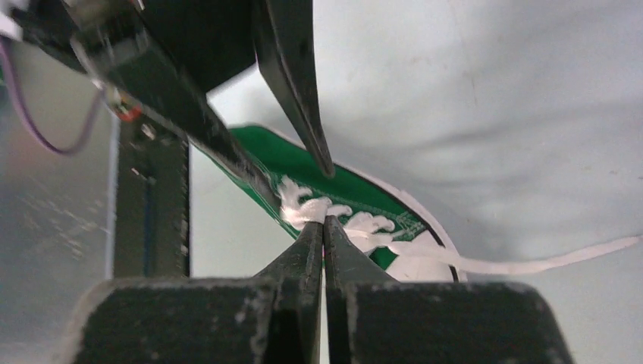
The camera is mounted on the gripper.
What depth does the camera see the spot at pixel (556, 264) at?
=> I'd estimate 23.4 cm.
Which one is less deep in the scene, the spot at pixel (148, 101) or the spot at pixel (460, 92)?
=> The spot at pixel (148, 101).
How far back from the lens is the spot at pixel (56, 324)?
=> I'd say 43.2 cm.
